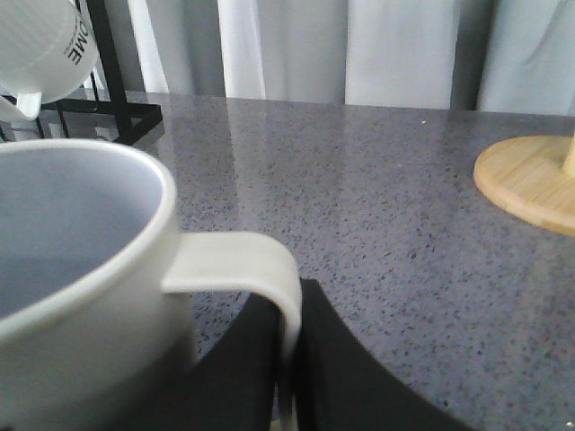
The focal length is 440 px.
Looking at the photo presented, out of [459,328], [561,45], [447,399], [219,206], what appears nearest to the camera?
[447,399]

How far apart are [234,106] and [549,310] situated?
35.0 centimetres

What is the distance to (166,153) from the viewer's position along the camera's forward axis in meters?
0.377

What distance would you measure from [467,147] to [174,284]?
0.344m

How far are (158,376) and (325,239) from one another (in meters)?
0.189

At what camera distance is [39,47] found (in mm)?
294

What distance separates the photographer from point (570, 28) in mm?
386

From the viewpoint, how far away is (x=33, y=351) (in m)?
0.061

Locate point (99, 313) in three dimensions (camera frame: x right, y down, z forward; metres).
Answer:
(-0.028, 0.016, 0.067)

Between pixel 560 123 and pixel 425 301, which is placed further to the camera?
pixel 560 123

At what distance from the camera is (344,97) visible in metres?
0.485

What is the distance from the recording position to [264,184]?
1.086ft

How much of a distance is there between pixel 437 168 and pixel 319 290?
0.263 m

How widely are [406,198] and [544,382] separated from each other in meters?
0.147

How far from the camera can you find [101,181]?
4.15 inches

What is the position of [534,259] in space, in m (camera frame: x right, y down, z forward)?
(0.138, 0.030, 0.247)

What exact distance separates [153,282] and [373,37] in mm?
418

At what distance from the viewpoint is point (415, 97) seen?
0.453 meters

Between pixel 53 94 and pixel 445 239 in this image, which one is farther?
pixel 53 94

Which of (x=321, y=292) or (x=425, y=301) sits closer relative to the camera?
(x=321, y=292)

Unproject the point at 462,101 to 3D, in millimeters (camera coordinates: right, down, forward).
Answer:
(184, -108, 461)

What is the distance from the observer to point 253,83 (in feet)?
1.584

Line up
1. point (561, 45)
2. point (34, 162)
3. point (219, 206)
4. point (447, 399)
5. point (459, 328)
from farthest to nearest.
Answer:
1. point (561, 45)
2. point (219, 206)
3. point (459, 328)
4. point (447, 399)
5. point (34, 162)
